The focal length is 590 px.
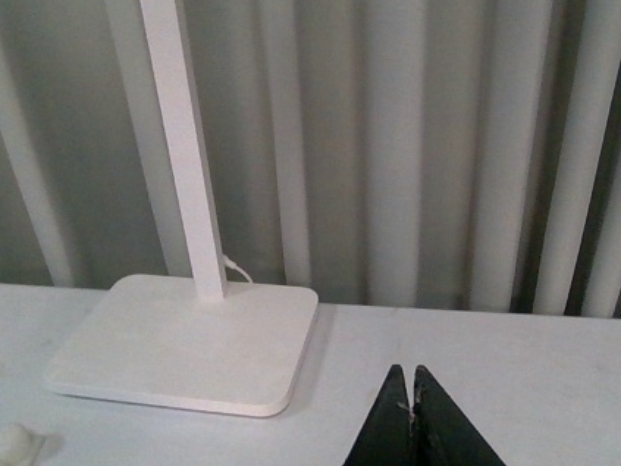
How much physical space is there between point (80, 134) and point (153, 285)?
0.568 feet

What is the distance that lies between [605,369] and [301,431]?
25.5 centimetres

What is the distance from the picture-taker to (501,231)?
1.750 feet

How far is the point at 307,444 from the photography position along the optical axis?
1.352 ft

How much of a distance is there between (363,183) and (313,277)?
0.119 m

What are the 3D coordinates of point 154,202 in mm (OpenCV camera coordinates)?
(-157, -31, 604)

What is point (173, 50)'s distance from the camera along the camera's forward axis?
1.395 ft

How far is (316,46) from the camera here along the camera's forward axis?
0.510 meters

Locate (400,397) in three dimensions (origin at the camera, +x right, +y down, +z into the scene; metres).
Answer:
(0.014, 0.025, 0.088)

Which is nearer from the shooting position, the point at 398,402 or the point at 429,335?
the point at 398,402

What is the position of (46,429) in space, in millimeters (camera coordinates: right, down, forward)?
(-195, 145, 437)

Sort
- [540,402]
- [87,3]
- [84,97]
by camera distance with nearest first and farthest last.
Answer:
[540,402] → [87,3] → [84,97]

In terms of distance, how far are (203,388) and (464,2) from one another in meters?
0.370

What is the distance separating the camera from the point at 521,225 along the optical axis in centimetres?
54.7

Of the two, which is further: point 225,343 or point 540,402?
point 225,343

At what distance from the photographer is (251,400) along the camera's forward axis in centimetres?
43.1

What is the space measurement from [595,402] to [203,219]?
34.5cm

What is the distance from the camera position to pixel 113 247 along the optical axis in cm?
66.6

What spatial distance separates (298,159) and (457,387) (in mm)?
241

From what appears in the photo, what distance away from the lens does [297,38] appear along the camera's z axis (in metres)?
0.497

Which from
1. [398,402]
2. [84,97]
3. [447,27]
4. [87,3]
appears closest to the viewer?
[398,402]

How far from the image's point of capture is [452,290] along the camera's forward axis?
0.601 m

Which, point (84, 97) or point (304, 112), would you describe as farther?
point (84, 97)
